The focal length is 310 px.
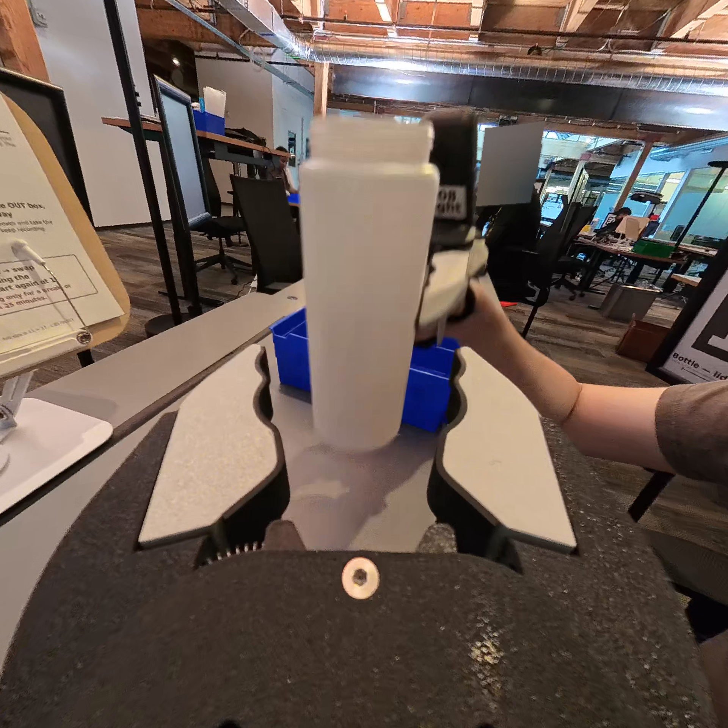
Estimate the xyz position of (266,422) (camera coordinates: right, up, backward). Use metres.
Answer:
(-0.028, -0.017, -0.088)

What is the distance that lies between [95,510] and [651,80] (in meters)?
6.796

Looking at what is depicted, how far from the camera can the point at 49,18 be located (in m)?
3.217

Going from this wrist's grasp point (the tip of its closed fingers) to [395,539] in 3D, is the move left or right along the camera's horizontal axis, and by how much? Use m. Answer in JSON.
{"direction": "right", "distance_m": 0.033}

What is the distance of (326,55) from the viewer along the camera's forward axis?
15.768 feet

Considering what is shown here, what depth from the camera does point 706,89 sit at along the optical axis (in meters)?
4.027

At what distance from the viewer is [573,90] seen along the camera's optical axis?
4.523m

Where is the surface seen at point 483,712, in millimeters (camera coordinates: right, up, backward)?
(15, -43, -38)

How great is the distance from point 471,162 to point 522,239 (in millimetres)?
2166

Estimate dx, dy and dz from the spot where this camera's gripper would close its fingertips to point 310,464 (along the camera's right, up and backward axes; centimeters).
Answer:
(-6.4, -13.1, -23.0)

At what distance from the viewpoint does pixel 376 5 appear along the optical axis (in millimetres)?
4305

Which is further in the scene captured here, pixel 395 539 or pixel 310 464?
pixel 310 464

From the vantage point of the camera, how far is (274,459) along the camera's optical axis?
74 millimetres

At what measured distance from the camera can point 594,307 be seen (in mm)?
3935

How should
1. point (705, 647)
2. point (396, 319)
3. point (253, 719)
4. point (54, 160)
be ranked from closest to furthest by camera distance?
1. point (253, 719)
2. point (396, 319)
3. point (54, 160)
4. point (705, 647)

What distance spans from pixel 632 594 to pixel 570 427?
0.459 meters

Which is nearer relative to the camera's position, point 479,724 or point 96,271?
point 479,724

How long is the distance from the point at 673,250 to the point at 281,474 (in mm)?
4941

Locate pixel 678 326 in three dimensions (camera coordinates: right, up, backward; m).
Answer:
(0.685, 0.082, -0.665)

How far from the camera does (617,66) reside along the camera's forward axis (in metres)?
4.069

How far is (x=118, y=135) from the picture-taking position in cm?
408.6

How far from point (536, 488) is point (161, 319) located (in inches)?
94.97

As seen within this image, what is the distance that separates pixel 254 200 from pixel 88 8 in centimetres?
481.9

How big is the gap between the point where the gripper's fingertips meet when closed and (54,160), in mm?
391

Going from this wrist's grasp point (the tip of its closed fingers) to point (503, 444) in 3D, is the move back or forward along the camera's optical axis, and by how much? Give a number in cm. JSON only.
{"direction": "back", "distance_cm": 6.5}

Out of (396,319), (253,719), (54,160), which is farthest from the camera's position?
(54,160)

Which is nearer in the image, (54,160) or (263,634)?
(263,634)
